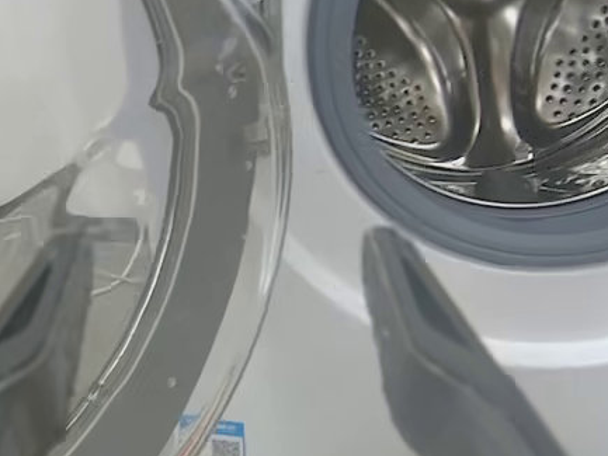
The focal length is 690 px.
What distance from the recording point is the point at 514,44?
0.848m

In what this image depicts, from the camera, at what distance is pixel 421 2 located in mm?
833

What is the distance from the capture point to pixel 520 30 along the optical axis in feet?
2.753

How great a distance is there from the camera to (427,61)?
0.865m

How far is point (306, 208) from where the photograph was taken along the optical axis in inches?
21.47

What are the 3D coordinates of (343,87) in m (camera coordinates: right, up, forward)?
(0.027, 0.102, 0.499)

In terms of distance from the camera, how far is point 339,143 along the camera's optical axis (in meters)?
0.521

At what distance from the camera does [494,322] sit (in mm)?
575

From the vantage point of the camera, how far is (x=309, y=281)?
55.8 cm

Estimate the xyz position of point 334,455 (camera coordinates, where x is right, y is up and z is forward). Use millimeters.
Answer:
(27, -210, 643)

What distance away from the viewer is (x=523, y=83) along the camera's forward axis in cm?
86.7
